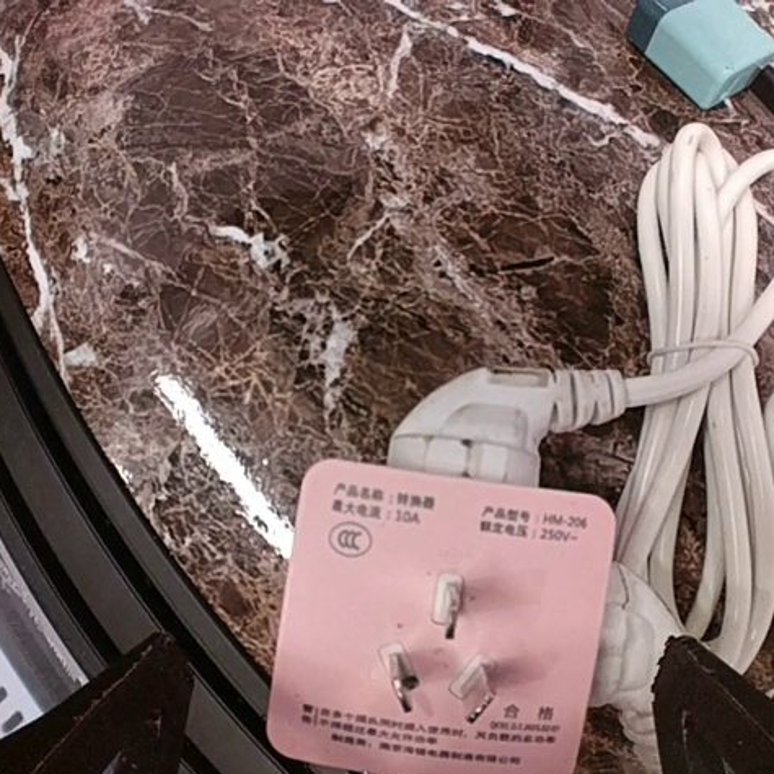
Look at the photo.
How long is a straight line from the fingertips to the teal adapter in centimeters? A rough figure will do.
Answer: 21 cm
